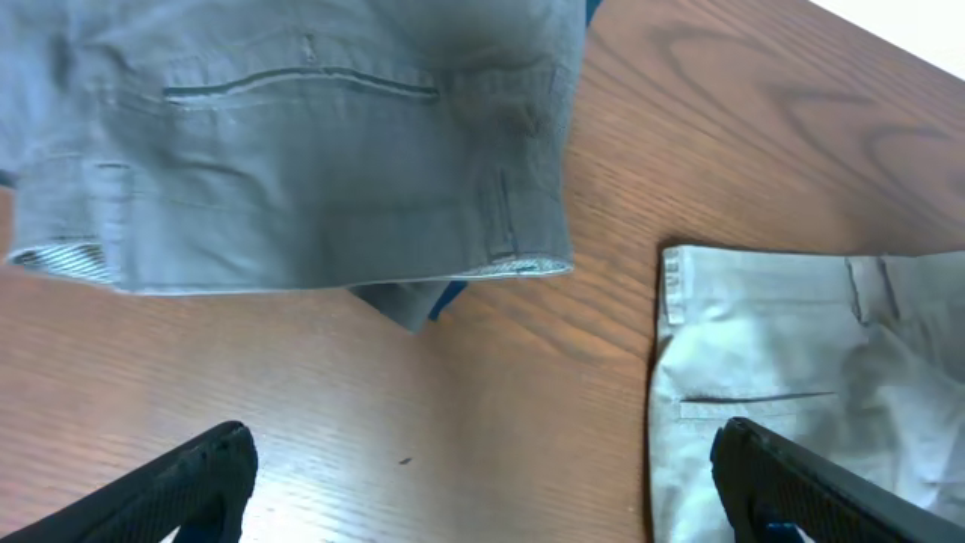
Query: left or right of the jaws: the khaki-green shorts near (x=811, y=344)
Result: right
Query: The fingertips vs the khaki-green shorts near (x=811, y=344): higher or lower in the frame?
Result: lower
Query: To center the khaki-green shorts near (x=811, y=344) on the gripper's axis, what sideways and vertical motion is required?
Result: 9.8 in to the right and 5.5 in down
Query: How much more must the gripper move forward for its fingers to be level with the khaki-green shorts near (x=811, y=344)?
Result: 9.4 in
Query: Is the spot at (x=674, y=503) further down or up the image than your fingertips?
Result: down
